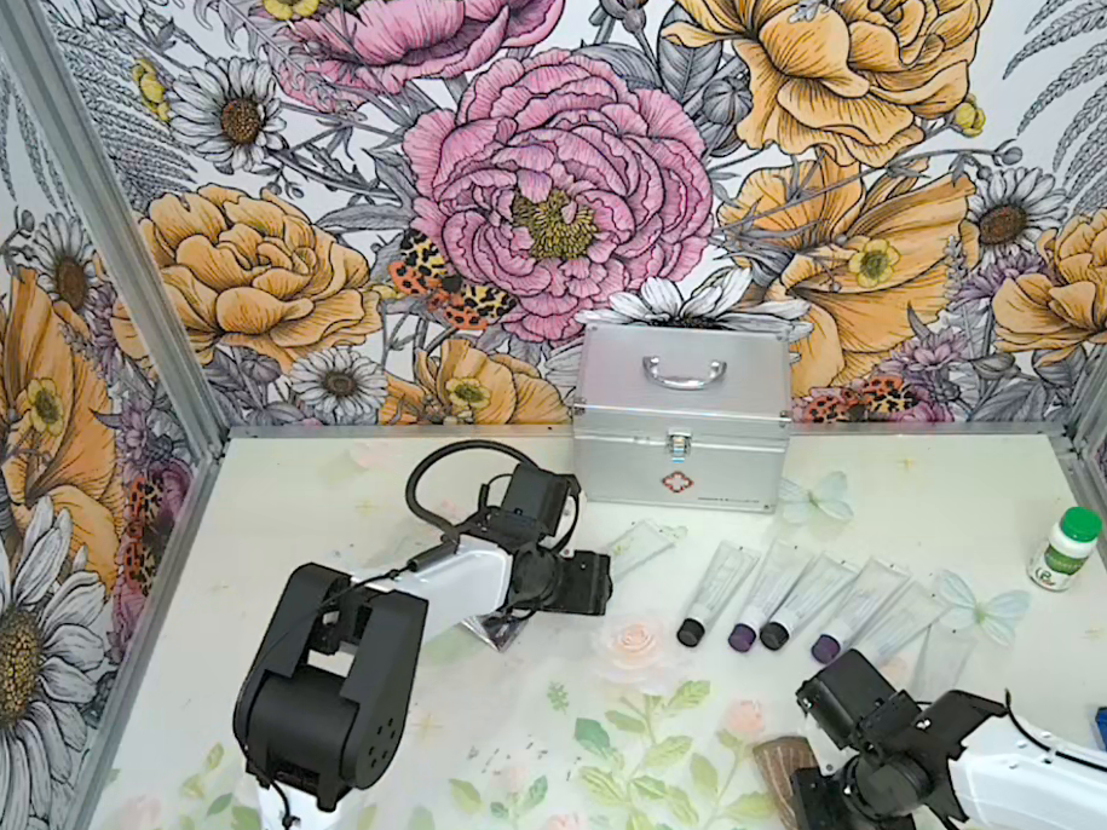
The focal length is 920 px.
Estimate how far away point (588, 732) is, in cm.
95.9
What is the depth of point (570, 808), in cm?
90.4
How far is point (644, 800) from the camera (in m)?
0.914
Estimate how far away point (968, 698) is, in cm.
65.6
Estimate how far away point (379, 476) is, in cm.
120.7
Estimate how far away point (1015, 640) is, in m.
1.036
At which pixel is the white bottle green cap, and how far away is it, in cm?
(1058, 564), 103.4 cm
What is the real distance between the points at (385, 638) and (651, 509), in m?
0.603
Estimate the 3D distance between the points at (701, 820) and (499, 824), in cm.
19.8
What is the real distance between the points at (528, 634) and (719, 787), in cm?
27.0
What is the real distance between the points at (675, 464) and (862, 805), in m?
0.476
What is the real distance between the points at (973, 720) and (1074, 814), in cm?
10.0
